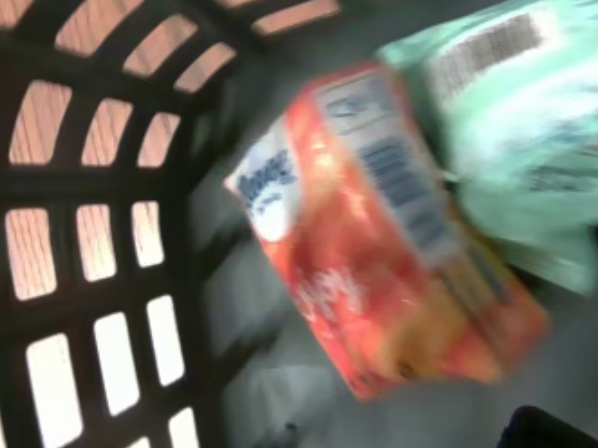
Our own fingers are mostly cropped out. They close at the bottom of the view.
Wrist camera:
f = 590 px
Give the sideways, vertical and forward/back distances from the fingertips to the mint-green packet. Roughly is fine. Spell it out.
right seven centimetres; up five centimetres; forward four centimetres
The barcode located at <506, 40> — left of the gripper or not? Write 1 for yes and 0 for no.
0
